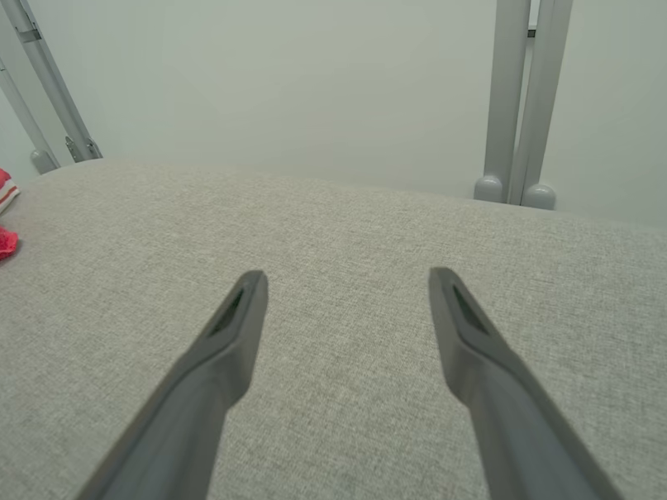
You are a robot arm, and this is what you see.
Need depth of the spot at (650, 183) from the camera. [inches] 18.7 in
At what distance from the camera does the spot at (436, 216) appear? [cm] 29.2 cm
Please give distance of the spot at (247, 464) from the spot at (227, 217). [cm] 20.0 cm
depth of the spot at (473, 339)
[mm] 86 mm
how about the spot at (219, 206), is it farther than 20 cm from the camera yep
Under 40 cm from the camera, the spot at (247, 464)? yep
